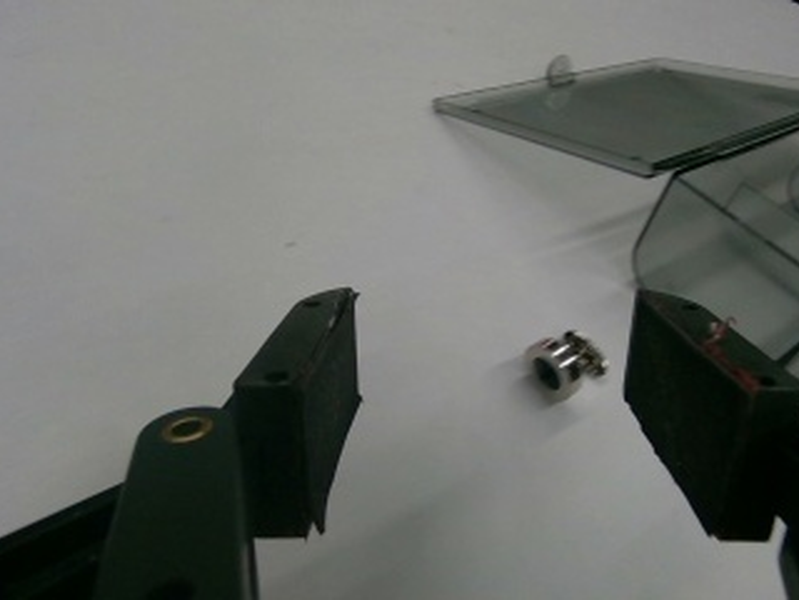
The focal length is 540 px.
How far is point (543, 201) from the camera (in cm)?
22.5
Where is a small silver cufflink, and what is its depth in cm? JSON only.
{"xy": [563, 363], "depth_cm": 15.1}
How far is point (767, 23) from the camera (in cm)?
46.2
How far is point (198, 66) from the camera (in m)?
0.248
